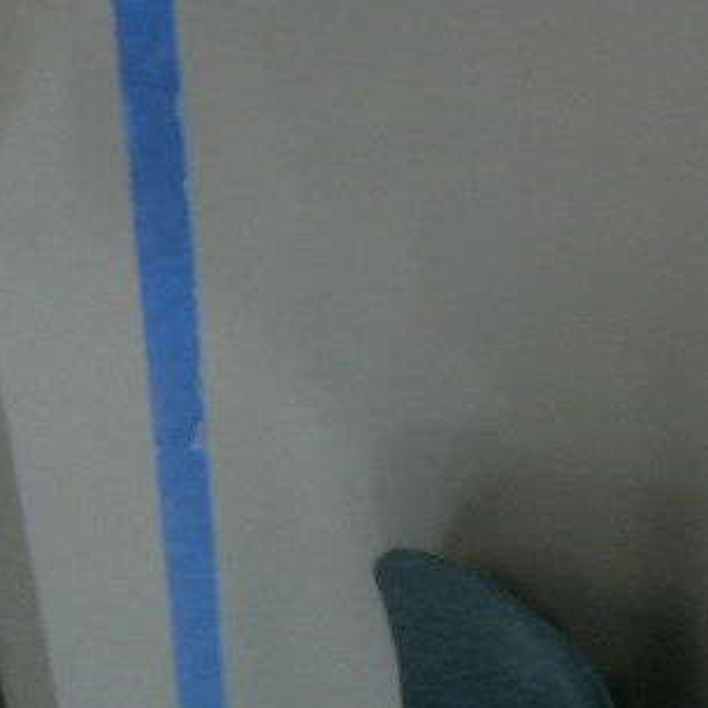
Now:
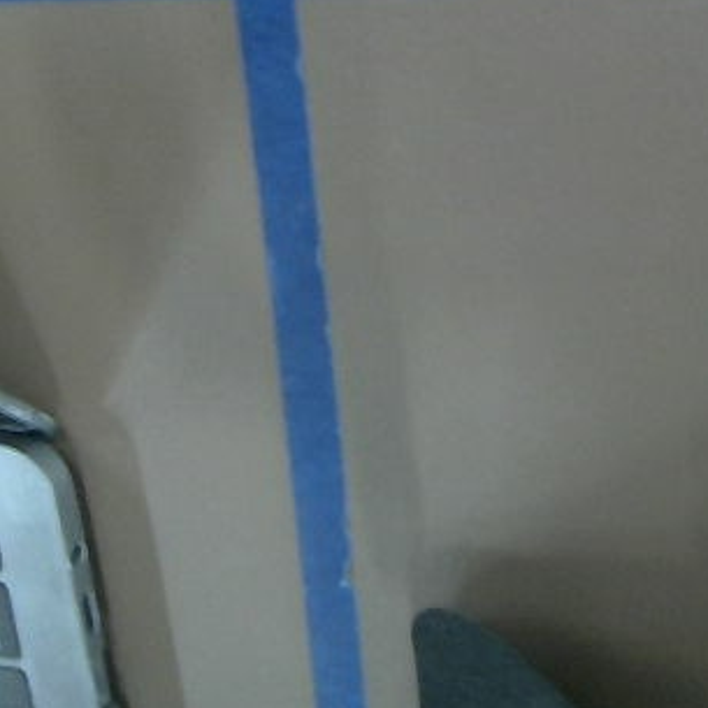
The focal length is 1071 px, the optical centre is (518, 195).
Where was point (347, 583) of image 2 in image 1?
[200, 446]
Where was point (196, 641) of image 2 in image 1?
[43, 501]
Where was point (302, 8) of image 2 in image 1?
out of view
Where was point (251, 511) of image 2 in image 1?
[103, 371]
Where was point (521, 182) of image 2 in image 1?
[395, 40]
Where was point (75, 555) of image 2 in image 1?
out of view
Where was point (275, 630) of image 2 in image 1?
[125, 492]
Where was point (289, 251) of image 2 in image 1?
[148, 100]
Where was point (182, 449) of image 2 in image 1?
[31, 303]
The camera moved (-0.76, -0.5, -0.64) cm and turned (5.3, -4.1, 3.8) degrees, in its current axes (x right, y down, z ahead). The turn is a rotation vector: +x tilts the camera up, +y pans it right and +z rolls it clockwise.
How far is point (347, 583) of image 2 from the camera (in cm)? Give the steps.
Same point in image 1: (200, 446)
Lens distortion: small
Corrected for the turn = (200, 446) rotated by (-5.3, 4.1, -3.8) degrees = (295, 566)
Parallax in x = 295 - 347 = -52 px
Pixels from centre = 295 - 518 = -223 px
Depth = (focal length * move right - pixels from centre * move ahead) / parallax = (1071 * (-0.76) - (-223) * (-0.64)) / (-52) = (-813.96 - 142.72) / (-52) = -956.68 / (-52) = 18.4 cm
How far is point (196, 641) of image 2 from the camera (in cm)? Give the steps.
Same point in image 1: (43, 501)
Lens distortion: small
Corrected for the turn = (43, 501) rotated by (-5.3, 4.1, -3.8) degrees = (143, 630)
Parallax in x = 143 - 196 = -53 px
Pixels from centre = 143 - 518 = -375 px
Depth = (focal length * move right - pixels from centre * move ahead) / parallax = (1071 * (-0.76) - (-375) * (-0.64)) / (-53) = (-813.96 - 240) / (-53) = -1053.96 / (-53) = 19.9 cm
